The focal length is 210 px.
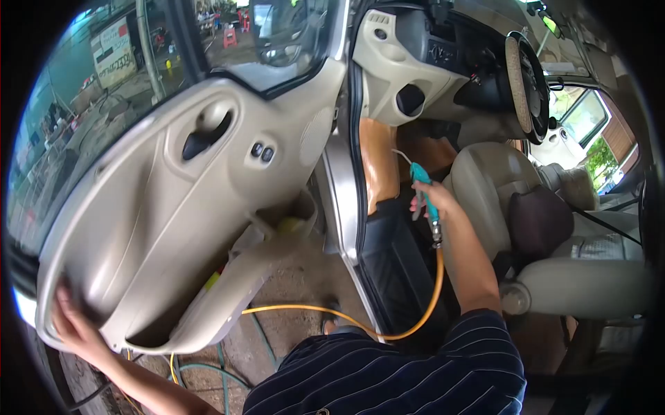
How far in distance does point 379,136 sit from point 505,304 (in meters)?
0.745

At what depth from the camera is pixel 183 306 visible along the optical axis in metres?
0.370

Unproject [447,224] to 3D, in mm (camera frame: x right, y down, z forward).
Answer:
(239, 11, 406)

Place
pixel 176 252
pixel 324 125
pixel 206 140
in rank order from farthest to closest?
pixel 324 125, pixel 176 252, pixel 206 140

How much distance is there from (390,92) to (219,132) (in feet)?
1.608

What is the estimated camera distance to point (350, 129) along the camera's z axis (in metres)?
0.720

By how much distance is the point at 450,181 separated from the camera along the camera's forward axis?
1.930 feet

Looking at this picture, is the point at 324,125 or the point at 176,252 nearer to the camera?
the point at 176,252

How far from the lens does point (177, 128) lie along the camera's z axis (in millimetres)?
217

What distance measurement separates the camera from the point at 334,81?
519mm

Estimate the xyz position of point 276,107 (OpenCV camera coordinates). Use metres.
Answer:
(-0.136, -0.262, 0.437)

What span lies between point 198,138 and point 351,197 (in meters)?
0.645

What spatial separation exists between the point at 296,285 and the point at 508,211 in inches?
48.43

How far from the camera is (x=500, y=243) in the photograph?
0.428 meters

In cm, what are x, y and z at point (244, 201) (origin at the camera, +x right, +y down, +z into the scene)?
(-19.9, -3.8, 44.2)

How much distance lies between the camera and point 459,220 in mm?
371

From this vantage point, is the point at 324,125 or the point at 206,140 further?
the point at 324,125

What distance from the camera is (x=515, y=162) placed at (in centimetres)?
60.4

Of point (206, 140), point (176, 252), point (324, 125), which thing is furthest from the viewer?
point (324, 125)

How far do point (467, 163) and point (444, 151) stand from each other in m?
0.646

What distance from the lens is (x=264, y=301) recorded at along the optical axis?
49.91 inches

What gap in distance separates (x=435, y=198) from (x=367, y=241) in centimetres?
56.6
